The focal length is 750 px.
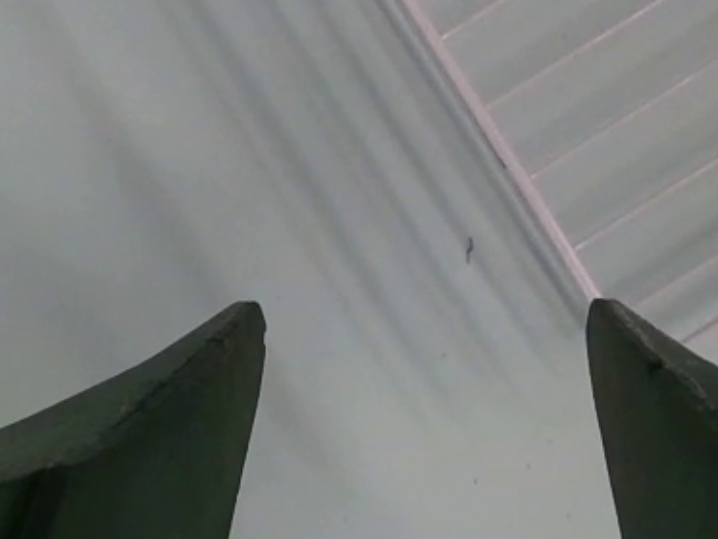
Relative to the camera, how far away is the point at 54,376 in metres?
0.29

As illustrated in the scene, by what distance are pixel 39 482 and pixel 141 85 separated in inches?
9.36

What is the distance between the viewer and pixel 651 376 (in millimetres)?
105

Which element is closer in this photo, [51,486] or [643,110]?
[51,486]

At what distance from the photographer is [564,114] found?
0.896 ft

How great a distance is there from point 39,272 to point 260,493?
0.385 feet

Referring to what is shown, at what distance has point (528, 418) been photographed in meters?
0.28

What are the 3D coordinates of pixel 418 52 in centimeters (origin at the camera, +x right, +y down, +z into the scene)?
(2.2, -8.2, 27.5)

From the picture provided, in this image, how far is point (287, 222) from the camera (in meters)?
0.28

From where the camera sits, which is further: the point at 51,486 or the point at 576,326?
the point at 576,326

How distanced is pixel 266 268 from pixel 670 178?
0.512 ft

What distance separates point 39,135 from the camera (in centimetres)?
28.7

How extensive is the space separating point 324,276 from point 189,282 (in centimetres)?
5.0

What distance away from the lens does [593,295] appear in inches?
10.88

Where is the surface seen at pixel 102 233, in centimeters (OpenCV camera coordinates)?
(-9.5, -1.5, 28.9)

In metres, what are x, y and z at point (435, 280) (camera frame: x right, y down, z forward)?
(0.029, 0.003, 0.282)

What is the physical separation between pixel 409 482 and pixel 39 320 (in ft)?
0.50

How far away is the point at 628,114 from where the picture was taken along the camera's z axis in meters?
0.27

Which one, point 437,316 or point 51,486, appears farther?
point 437,316

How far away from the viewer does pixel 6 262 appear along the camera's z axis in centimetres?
29.3
